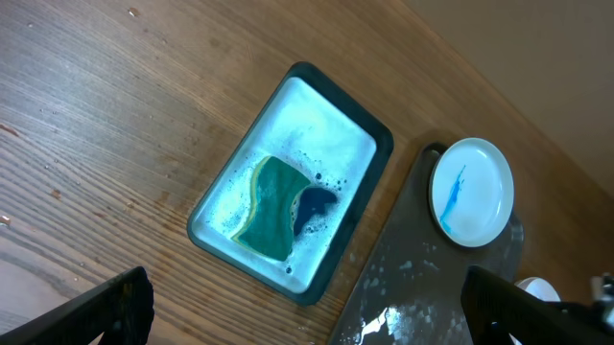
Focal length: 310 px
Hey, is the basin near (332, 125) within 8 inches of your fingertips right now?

No.

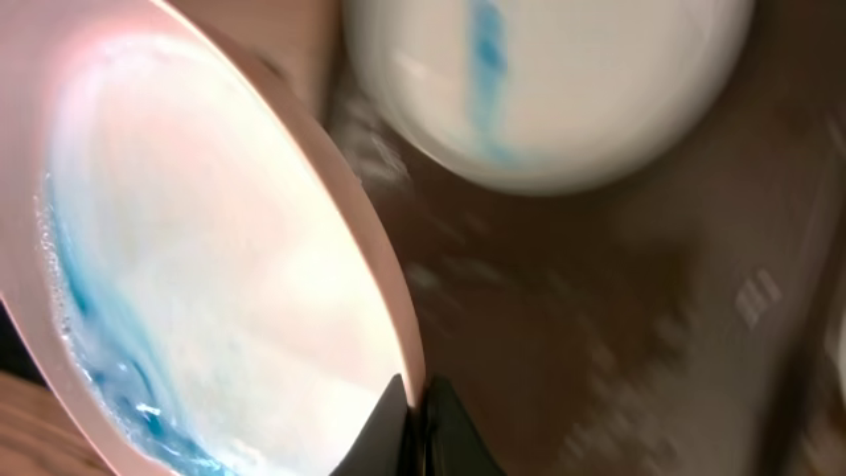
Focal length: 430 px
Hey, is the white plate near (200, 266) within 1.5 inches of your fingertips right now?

No.

